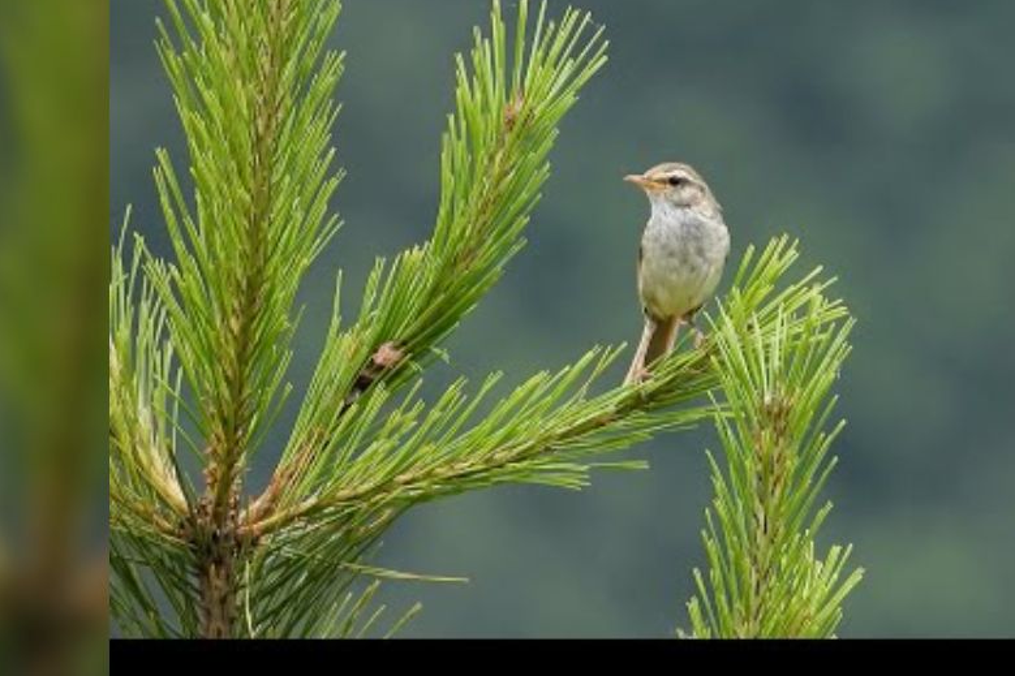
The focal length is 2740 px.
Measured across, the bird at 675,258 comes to 0.05 m.
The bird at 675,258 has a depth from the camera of 1.55 m.
